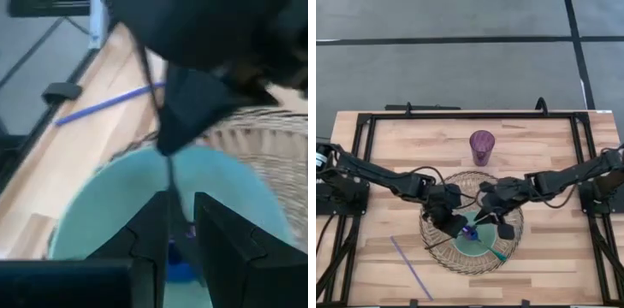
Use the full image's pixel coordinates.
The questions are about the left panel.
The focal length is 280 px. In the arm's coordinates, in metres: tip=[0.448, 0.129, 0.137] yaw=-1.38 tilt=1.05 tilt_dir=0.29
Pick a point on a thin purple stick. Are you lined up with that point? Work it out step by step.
Thin purple stick: pixel (108, 102)
Where the gripper would land, going straight down: (197, 283)
Error right in the image ~ -0.098 m
Error up in the image ~ 0.244 m
Image right, in the arm's axes = (cos(yaw), sin(yaw)) = (cos(-1.38), sin(-1.38)) = (0.190, -0.982)
Image up, in the arm's axes = (-sin(yaw), cos(yaw)) = (0.982, 0.190)
Move = error right * image right + error up * image up = -0.098 * (0.190, -0.982) + 0.244 * (0.982, 0.190) = (0.221, 0.143) m
New position = tip + move = (0.448, 0.129) + (0.221, 0.143) = (0.669, 0.272) m
Length of the move = sqrt(0.221**2 + 0.143**2) = 0.263 m
Lined up (within 0.02 m)? 0.263 >= 0.02, so no
